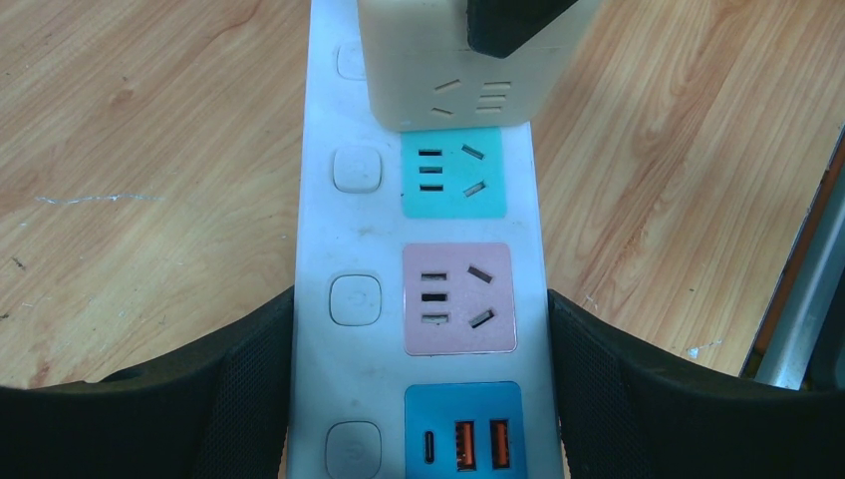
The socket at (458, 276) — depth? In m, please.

About 0.132 meters.

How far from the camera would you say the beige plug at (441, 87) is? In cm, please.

It's about 12.0 centimeters away.

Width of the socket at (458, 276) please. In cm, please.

Looks like 3.3 centimeters.

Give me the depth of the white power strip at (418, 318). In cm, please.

Estimated at 12.7 centimeters.

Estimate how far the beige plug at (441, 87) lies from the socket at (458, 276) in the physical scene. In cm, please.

Somewhere around 5.5 centimeters.

